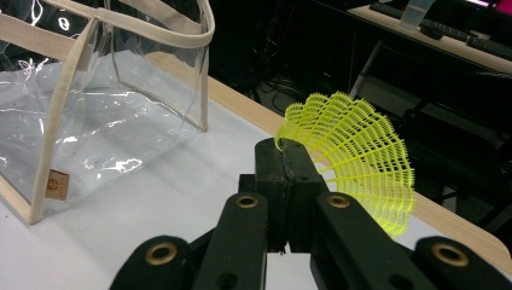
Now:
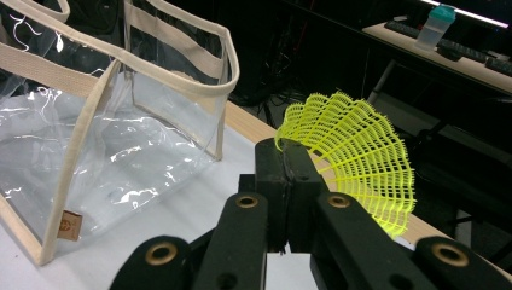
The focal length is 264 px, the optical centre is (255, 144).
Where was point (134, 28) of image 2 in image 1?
[114, 0]
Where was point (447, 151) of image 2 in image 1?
[431, 129]
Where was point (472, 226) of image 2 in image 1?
[457, 201]
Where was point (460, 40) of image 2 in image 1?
[443, 20]
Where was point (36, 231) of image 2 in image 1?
[24, 194]
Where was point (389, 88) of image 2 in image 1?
[376, 71]
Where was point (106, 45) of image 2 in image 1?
[84, 7]
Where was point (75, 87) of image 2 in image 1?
[55, 49]
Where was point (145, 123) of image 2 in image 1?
[130, 98]
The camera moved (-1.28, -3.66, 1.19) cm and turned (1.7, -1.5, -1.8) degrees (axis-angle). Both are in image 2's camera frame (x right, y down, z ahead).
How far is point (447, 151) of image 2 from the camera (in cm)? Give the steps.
In image 1: (431, 129)
Lens distortion: small
Without the rotation = (431, 129) rotated by (-1.7, 1.5, 1.8) degrees = (441, 142)
Shift in y = 142 − 151 = -9 px, too small to triangulate
Depth ≈ 104.1 cm
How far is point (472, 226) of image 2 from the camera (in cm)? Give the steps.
In image 1: (457, 201)
Lens distortion: small
Without the rotation = (457, 201) rotated by (-1.7, 1.5, 1.8) degrees = (468, 217)
Shift in y = 217 − 226 = -9 px, too small to triangulate
Depth ≈ 132.4 cm
